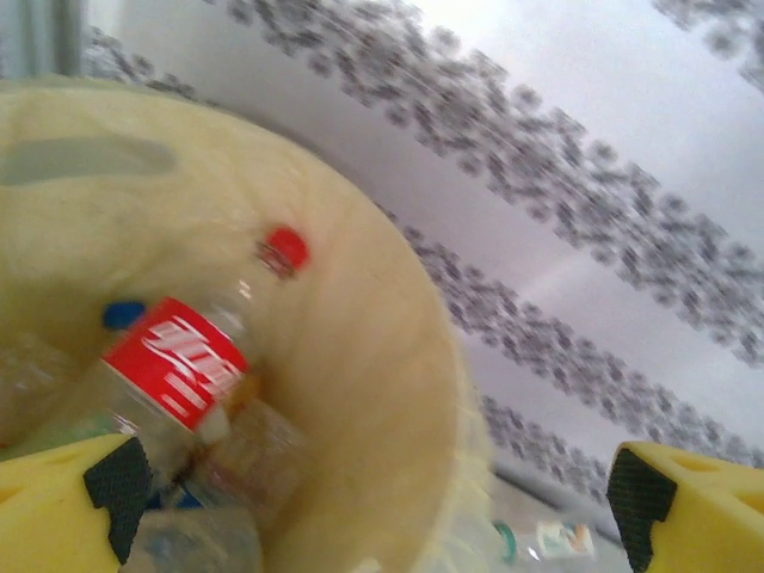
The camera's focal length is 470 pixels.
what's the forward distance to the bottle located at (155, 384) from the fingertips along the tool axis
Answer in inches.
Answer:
4.6
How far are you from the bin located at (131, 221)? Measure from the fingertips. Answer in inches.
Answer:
10.3
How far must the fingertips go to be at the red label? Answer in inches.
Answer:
6.9
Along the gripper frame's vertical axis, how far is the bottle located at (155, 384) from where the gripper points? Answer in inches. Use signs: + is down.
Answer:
2.8
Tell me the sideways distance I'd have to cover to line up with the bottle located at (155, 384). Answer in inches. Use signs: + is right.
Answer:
-4.3
